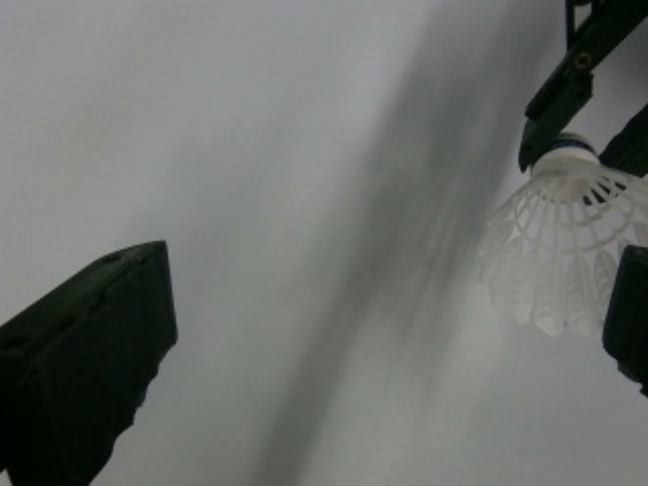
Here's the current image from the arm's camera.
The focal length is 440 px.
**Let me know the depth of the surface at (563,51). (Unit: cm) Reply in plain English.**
The camera sees the surface at (563,51) at a depth of 29.0 centimetres.

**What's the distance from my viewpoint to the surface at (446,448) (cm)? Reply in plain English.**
Relative to the camera, the surface at (446,448) sits at a depth of 21.1 centimetres.

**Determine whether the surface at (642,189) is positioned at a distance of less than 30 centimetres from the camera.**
Yes

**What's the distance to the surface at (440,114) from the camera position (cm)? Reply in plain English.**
From the look of it, the surface at (440,114) is 26.9 centimetres from the camera.

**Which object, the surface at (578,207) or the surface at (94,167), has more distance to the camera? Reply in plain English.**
Between the surface at (578,207) and the surface at (94,167), the more distant from the lens is the surface at (94,167).

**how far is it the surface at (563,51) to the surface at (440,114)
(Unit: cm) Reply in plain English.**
The estimated distance from the surface at (440,114) to the surface at (563,51) is 10.7 centimetres.

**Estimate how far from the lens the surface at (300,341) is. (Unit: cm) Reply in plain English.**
The camera depth at the surface at (300,341) is 22.5 centimetres.

